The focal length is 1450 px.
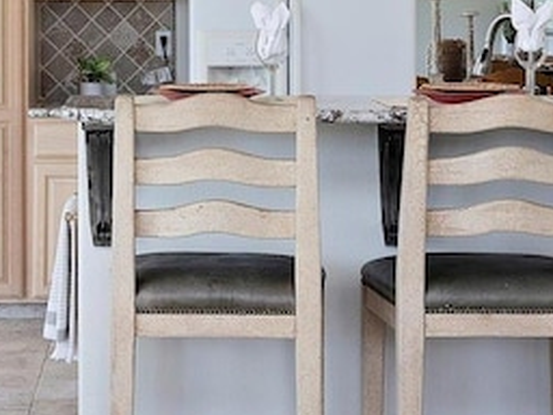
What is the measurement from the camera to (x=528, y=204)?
295 centimetres

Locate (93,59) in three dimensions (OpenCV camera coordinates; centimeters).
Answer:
(-81, -65, 639)

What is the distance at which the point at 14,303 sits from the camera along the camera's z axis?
6.12 meters

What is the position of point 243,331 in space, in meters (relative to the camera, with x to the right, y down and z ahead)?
(-0.07, 0.25, 2.96)

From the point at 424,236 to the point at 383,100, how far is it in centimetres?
72

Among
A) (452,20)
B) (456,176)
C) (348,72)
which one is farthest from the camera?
(452,20)

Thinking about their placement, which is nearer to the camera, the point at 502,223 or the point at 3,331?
the point at 502,223

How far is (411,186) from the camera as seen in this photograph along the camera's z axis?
2910mm

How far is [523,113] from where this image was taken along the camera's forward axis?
114 inches

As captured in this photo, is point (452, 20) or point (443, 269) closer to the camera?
point (443, 269)

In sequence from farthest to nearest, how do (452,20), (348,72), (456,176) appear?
(452,20), (348,72), (456,176)

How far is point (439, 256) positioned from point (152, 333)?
2.11 feet

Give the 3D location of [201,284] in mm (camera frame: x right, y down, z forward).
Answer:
(-152, 156, 2964)

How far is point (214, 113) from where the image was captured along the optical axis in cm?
287

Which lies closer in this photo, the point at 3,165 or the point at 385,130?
the point at 385,130

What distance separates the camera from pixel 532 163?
2.91 meters

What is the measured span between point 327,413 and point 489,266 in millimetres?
659

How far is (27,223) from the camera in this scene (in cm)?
608

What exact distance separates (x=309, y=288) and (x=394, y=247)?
0.52m

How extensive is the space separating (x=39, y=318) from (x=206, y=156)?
11.0ft

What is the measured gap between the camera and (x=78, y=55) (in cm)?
651

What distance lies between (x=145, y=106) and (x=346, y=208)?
2.38 ft

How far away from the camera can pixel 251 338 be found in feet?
10.2
